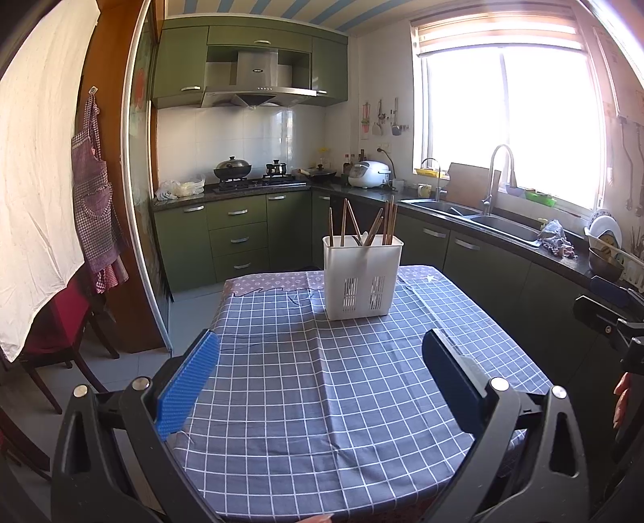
Operator: Estimate the distance between the camera and the spot at (515,373). [centimetres] Round it.
Robot: 31 cm.
Operator: Which is closer: the spot at (462,203), the spot at (267,55)?
Robot: The spot at (462,203).
Operator: Work out how far the spot at (233,436) is from the camera's viewpoint. [centimetres] Round it.
Robot: 25 cm.
Operator: Depth comparison between the spot at (151,297) and the spot at (409,70): which is farther?
Robot: The spot at (409,70).
Operator: What's the camera's distance to the spot at (497,235)? [centimetres] Round it.
Robot: 79 cm.
Operator: If I drew a straight line from the spot at (409,70) to the spot at (462,203), how long would it be? [centimetres] Round it.
Robot: 117 cm.
